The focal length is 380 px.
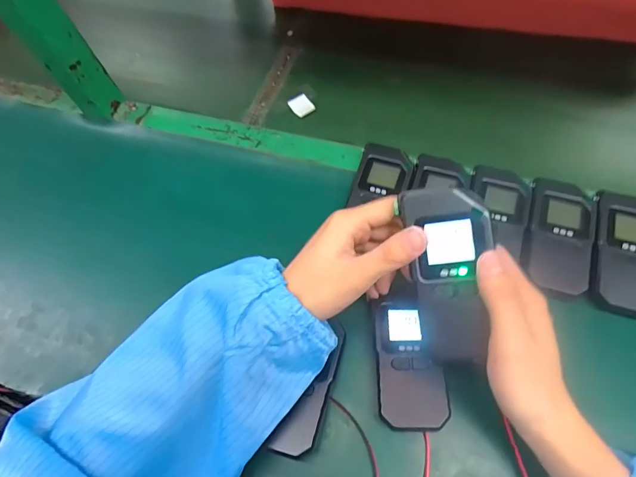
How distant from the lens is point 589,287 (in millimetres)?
320

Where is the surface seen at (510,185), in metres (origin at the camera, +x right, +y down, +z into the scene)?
(0.194, -0.054, 0.370)

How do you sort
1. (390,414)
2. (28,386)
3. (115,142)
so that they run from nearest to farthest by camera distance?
(390,414), (28,386), (115,142)

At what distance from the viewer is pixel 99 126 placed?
483 millimetres

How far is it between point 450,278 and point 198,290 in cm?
18.3

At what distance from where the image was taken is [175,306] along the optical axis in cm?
29.5

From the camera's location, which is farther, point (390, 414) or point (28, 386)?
point (28, 386)

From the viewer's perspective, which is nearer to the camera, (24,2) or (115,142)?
(24,2)

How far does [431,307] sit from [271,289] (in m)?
0.114

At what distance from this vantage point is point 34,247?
410mm

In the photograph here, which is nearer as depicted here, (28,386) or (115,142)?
(28,386)

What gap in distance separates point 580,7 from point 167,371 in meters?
0.612

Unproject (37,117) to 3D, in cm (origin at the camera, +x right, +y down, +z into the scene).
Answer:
(-35.0, -15.1, 49.3)

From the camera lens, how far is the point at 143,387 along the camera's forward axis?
278 mm

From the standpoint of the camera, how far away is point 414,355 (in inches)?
12.01

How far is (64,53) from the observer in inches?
16.01

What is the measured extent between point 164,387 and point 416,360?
0.624ft

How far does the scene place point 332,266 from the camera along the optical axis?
269mm

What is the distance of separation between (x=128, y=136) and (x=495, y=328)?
460mm

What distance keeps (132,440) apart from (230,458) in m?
0.069

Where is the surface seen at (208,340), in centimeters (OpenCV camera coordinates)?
(-7.7, 7.2, 27.1)

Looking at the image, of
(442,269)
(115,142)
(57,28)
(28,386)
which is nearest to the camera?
(442,269)

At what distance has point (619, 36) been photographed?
0.458m
